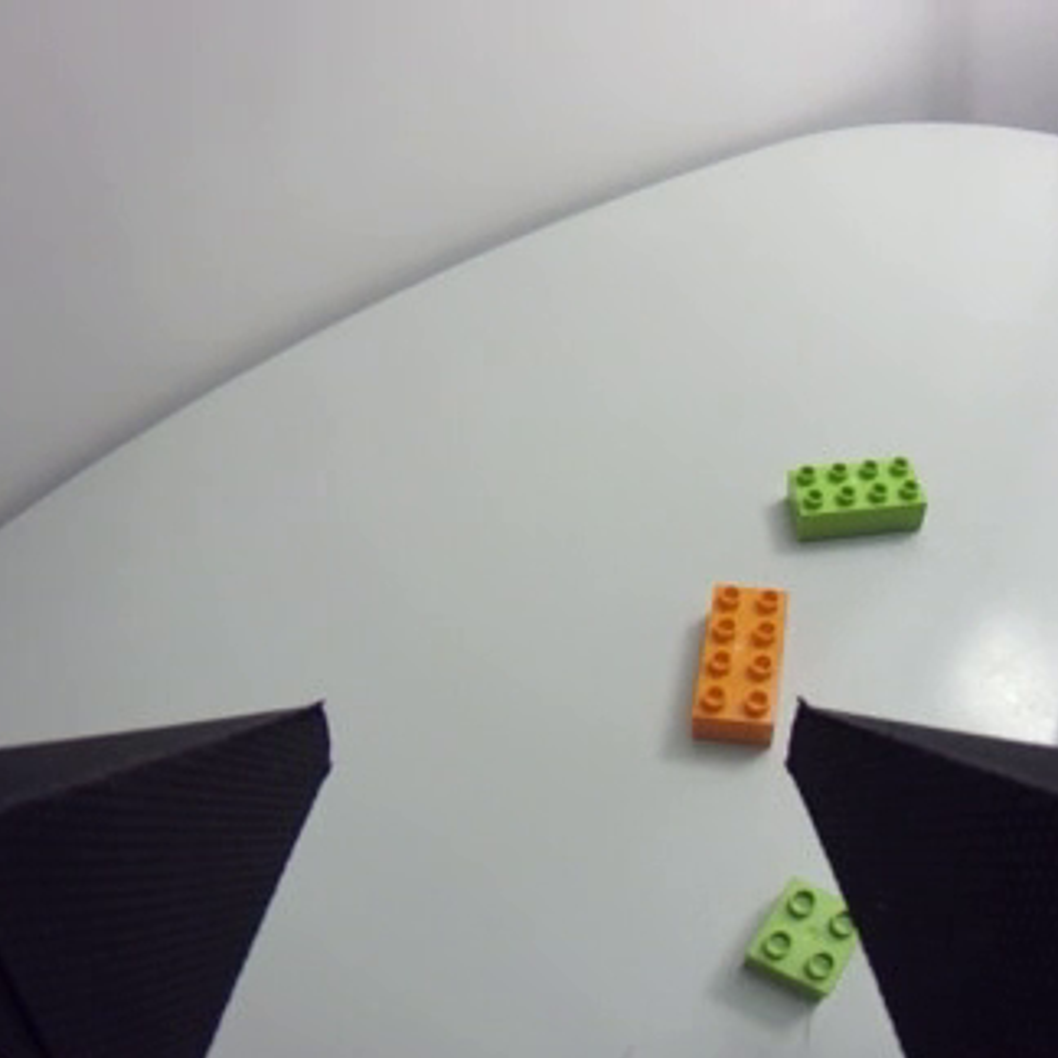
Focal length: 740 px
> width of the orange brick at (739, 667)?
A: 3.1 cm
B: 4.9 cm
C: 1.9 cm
A
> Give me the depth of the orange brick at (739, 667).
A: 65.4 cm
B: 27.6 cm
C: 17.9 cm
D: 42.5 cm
B
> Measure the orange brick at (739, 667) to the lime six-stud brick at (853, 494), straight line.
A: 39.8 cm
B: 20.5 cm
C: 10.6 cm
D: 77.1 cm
C
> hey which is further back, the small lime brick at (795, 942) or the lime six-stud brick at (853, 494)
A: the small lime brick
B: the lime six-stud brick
B
